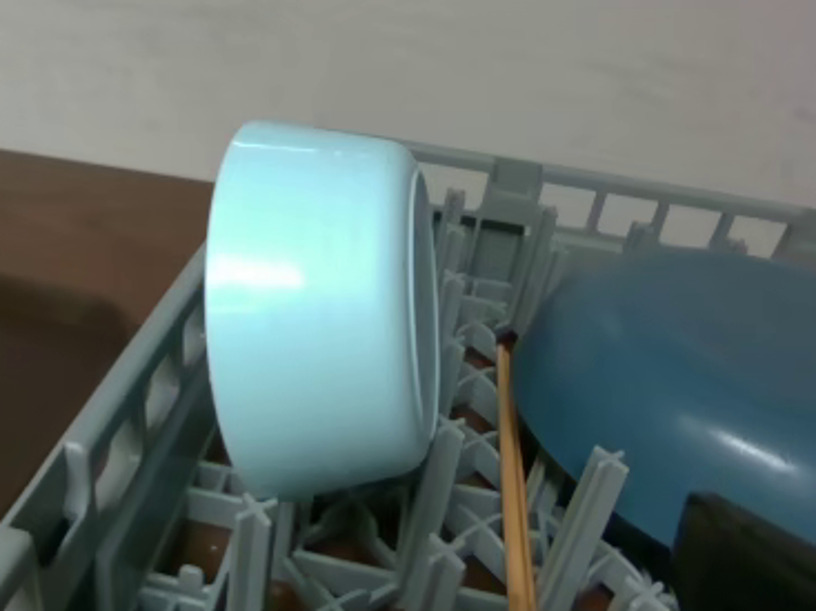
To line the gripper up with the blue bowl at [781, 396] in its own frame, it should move 16.0cm to the right and 6.1cm down.
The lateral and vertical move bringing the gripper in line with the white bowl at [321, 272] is 0.3cm to the right and 0.2cm up.
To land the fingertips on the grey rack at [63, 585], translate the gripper 6.8cm to the left, 8.6cm down and 7.6cm forward.
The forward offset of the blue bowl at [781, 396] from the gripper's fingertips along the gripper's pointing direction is 13.6cm.
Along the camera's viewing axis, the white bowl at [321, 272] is 17.7cm out.
